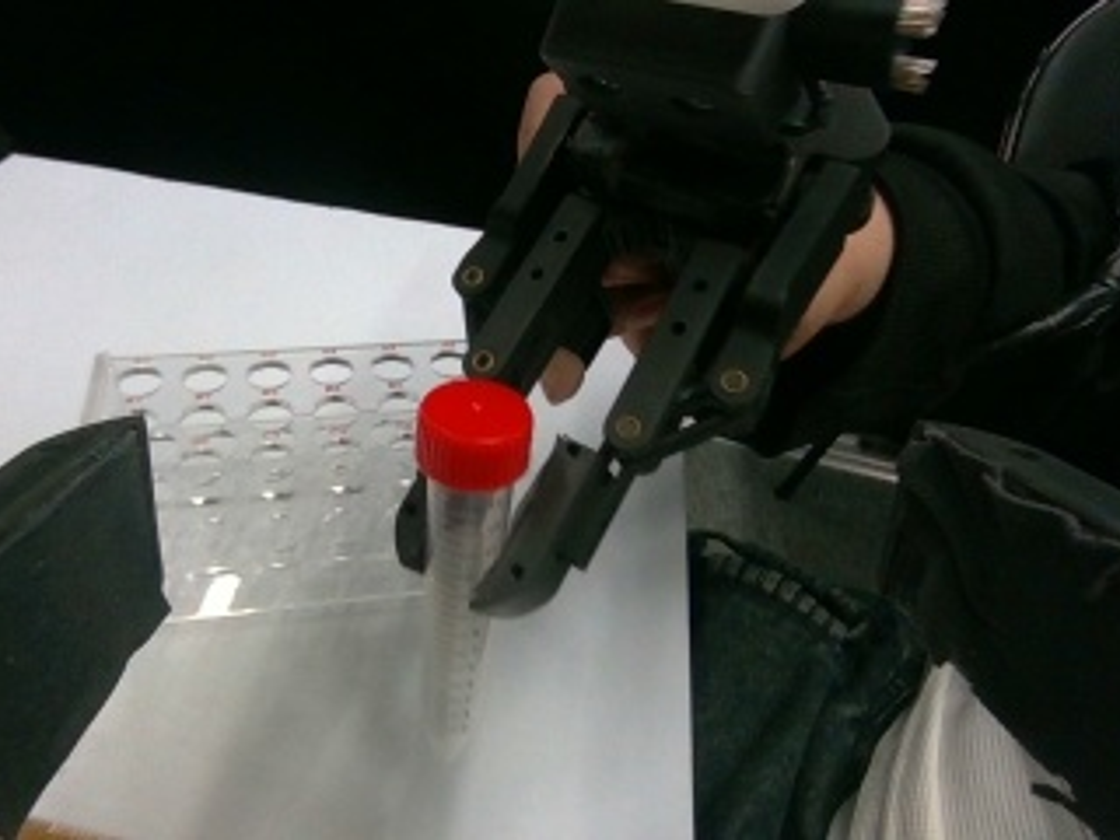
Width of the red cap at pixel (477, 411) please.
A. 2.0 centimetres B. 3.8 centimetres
A
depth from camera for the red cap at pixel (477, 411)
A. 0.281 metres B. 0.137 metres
B
